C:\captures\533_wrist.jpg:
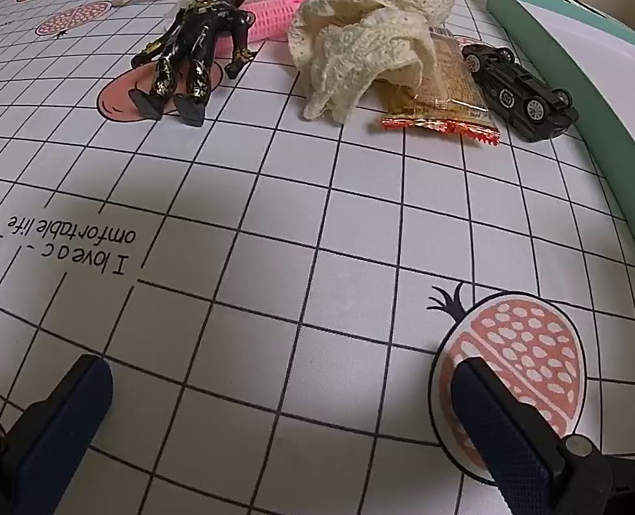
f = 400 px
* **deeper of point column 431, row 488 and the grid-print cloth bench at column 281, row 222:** the grid-print cloth bench at column 281, row 222
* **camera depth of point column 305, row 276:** 5.3 inches
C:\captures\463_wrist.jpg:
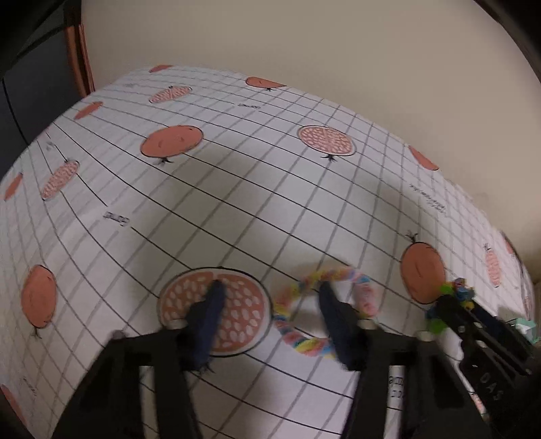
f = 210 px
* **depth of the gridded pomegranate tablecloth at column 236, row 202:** 6.4 inches
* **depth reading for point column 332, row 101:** 11.9 inches
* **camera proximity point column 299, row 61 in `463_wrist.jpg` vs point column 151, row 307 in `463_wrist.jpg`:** point column 151, row 307 in `463_wrist.jpg`
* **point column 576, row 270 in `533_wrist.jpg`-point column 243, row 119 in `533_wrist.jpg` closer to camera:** point column 576, row 270 in `533_wrist.jpg`
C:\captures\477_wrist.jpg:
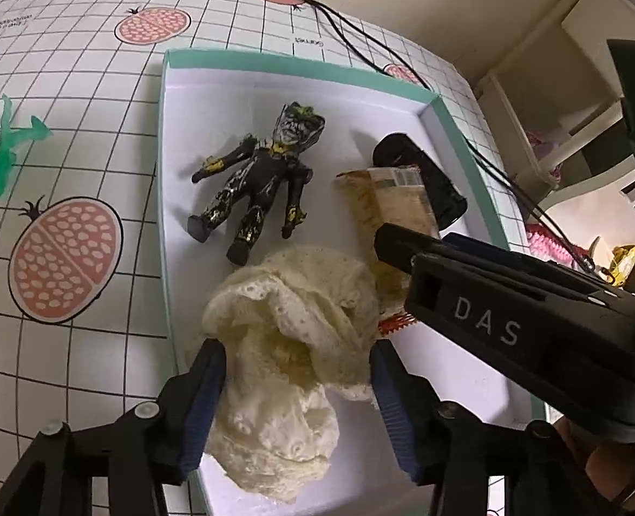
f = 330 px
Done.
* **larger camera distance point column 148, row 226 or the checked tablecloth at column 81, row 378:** point column 148, row 226
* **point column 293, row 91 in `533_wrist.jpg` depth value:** 7.6 inches
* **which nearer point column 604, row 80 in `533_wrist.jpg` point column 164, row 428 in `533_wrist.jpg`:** point column 164, row 428 in `533_wrist.jpg`
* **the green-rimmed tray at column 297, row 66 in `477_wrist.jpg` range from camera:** 8.3 inches
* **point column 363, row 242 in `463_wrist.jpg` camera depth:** 6.3 inches
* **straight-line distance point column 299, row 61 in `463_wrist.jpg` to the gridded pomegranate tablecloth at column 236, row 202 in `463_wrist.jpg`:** 12.5 inches
